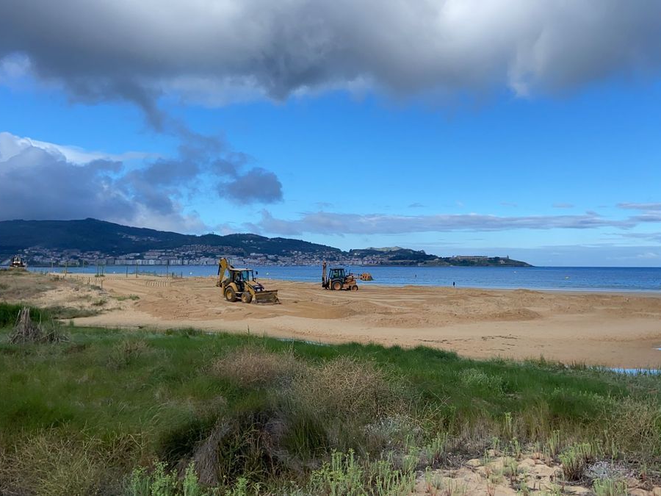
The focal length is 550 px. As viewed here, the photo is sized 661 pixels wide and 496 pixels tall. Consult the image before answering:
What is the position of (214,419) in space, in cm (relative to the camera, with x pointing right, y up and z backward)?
(-147, -218, -700)

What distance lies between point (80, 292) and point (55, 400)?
127ft

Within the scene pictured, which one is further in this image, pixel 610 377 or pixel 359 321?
pixel 359 321

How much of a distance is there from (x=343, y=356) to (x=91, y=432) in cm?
538

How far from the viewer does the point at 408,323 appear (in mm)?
31233

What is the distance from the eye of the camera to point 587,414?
8649 mm

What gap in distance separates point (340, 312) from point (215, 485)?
3021cm

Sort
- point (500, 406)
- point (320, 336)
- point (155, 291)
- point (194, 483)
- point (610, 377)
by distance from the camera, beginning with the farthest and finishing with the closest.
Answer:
1. point (155, 291)
2. point (320, 336)
3. point (610, 377)
4. point (500, 406)
5. point (194, 483)

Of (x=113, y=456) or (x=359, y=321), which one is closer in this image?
(x=113, y=456)

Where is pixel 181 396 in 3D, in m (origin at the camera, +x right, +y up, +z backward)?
(-2.35, -2.35, -8.78)

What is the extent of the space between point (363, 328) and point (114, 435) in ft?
77.7

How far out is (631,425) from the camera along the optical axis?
7236mm

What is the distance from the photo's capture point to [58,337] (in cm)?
1582

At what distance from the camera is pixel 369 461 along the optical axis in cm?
632

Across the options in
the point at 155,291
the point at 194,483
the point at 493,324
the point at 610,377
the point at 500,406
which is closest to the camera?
the point at 194,483

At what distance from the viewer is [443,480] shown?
5.87m

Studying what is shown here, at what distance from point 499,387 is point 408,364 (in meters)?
3.21

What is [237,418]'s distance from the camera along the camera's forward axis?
687 cm

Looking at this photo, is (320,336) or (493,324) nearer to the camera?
(320,336)

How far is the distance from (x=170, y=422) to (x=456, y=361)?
35.9 feet

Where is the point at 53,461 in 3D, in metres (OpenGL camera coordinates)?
(-2.72, -2.11, -5.50)

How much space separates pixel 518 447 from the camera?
6877mm

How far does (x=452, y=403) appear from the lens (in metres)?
9.41
